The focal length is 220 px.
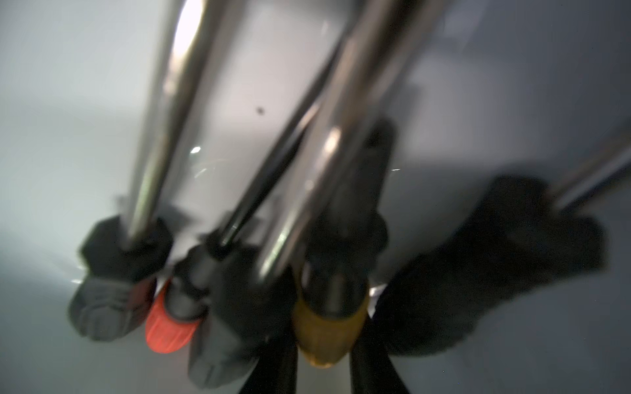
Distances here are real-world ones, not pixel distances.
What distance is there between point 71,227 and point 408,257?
12.6cm

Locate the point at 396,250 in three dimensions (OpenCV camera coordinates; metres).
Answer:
(0.031, 0.021, 0.084)

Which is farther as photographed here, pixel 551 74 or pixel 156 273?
pixel 156 273

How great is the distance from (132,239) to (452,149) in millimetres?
99

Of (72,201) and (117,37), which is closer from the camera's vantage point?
(117,37)

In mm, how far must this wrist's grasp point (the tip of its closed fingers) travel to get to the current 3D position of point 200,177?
73

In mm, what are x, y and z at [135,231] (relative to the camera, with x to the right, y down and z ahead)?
(-55, 11, 68)

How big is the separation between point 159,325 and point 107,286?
0.026 metres

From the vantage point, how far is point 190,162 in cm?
6.9

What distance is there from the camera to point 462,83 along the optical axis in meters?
0.055

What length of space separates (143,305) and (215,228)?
3.9 cm

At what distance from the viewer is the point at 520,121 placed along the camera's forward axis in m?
0.057

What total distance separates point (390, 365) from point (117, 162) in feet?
0.321

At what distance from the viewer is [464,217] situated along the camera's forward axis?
0.072 metres

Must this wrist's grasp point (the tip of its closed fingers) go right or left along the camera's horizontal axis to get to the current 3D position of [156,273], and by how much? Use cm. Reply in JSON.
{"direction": "left", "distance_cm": 6.0}

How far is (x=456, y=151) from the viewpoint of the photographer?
0.063 metres

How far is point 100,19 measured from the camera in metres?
0.047

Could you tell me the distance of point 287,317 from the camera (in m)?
0.069

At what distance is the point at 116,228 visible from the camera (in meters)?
0.069

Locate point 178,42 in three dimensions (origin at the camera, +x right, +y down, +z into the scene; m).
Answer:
(-0.027, -0.028, 0.044)

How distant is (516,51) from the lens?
0.168 feet

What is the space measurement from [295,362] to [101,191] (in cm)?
8.5

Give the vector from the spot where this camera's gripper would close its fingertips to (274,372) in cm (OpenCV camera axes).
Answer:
(-1.6, -0.5, -3.4)
